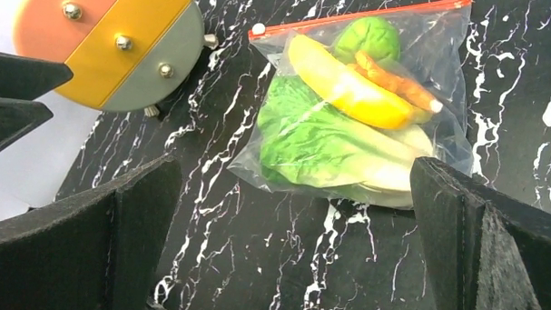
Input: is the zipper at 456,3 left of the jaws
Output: no
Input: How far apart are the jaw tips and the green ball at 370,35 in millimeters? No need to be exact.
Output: 257 mm
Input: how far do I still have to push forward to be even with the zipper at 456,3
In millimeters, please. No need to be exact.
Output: 304 mm
